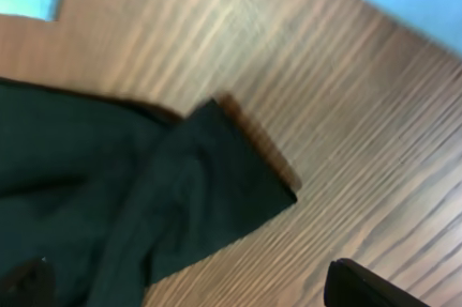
the dark fabric at (11,172) side relative to gripper (left/right) ... left
remaining stroke from the gripper tips to the dark fabric at (11,172) ... 15.4 cm
